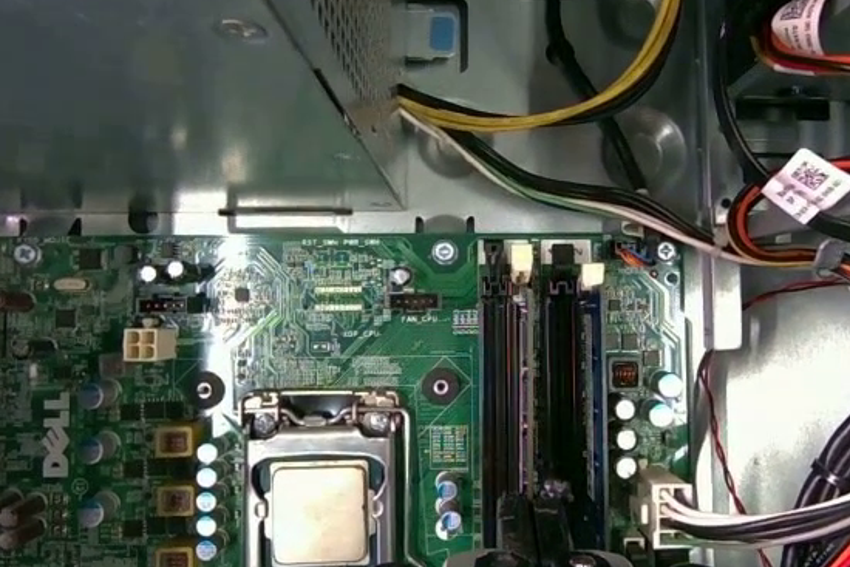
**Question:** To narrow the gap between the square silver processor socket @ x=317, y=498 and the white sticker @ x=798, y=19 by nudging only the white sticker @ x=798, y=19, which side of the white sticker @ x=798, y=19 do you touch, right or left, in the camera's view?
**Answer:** right

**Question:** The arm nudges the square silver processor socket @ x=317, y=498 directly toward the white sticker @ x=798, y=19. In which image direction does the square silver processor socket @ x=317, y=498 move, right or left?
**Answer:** right

